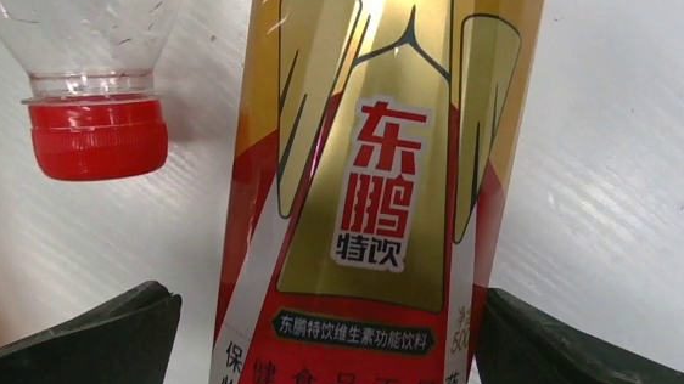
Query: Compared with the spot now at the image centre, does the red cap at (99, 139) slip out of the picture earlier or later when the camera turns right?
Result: Earlier.
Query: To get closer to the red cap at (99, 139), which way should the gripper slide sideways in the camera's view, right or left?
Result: Left.
